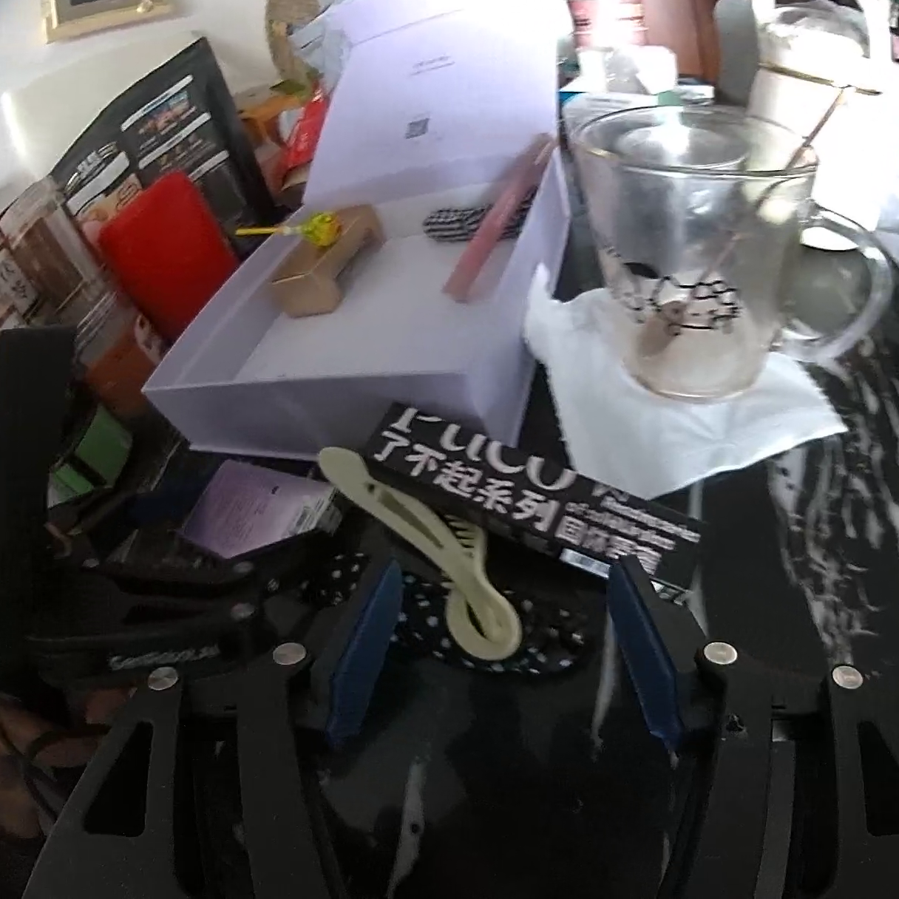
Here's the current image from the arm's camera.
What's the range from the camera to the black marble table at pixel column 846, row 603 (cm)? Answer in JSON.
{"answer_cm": 11.9}

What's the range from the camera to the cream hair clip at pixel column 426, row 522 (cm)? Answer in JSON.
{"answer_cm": 15.6}

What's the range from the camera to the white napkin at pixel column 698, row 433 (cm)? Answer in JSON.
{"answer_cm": 17.4}

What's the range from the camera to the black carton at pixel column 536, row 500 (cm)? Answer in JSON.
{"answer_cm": 14.0}

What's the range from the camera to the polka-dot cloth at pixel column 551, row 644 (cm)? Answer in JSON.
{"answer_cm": 13.4}

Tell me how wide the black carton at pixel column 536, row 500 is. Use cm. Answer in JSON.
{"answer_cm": 2.8}

